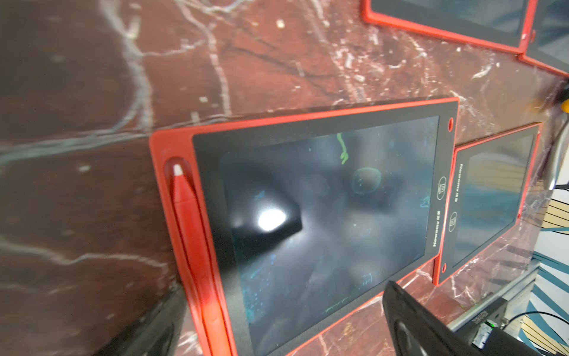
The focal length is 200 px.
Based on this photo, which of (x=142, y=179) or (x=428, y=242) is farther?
(x=428, y=242)

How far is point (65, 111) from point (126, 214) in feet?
0.12

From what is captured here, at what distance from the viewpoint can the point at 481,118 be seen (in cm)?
19.8

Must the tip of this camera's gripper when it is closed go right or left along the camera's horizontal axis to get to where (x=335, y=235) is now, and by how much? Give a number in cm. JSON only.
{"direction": "right", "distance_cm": 3.4}

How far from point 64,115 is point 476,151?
0.30m

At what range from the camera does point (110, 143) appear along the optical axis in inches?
2.86

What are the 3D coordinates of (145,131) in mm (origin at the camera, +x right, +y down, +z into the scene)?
(-53, -16, 77)

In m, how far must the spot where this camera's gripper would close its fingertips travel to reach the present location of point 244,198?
0.04

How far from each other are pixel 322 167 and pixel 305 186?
15 millimetres

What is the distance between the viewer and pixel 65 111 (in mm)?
66

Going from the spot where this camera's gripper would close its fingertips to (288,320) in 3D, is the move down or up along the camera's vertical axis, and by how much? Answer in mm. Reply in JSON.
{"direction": "down", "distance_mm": 35}

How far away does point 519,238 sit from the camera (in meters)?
0.34

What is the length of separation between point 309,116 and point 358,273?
117 millimetres

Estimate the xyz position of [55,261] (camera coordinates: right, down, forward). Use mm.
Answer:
(-82, 28, 72)

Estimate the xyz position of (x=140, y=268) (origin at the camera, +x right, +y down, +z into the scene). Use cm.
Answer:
(-6.2, 3.7, 8.6)

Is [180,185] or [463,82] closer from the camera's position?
[180,185]

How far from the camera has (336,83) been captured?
0.11m

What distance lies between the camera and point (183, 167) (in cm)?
8.3

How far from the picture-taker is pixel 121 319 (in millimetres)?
86

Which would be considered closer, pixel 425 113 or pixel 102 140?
pixel 102 140

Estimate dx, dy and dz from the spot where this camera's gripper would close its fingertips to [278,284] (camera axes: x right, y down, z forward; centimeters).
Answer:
(-0.3, 0.9, 2.3)

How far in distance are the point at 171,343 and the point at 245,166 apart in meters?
0.08

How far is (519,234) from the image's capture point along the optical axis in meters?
0.34

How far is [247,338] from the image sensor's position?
11.5 centimetres

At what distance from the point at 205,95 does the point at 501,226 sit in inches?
16.04

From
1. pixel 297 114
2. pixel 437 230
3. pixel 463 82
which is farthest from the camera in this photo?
pixel 437 230

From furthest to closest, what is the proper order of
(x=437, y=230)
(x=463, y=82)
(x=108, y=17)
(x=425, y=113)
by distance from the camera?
(x=437, y=230)
(x=463, y=82)
(x=425, y=113)
(x=108, y=17)
